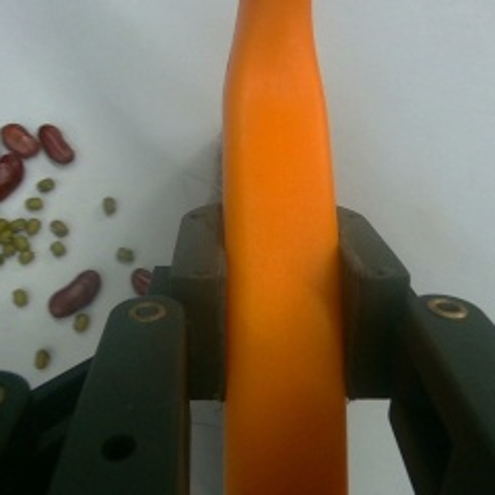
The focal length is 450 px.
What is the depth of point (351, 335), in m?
0.074
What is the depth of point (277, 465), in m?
0.073
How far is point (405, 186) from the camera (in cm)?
18.2
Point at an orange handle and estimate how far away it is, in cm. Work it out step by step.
Location: (283, 401)
Edge pixels: (226, 247), (337, 247)
Size in pixels = 337 − 226 = 111 px
Real size ≈ 1.9 cm
Distance from the camera = focal length × real size ÷ size in pixels = 450 × 1.9 ÷ 111 = 7.7 cm
